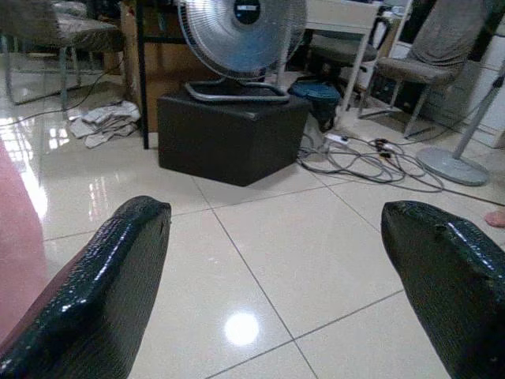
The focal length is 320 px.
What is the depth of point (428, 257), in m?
0.078
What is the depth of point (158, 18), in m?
1.186
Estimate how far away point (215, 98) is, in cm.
108.6
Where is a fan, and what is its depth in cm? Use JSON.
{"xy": [241, 28], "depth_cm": 106.2}
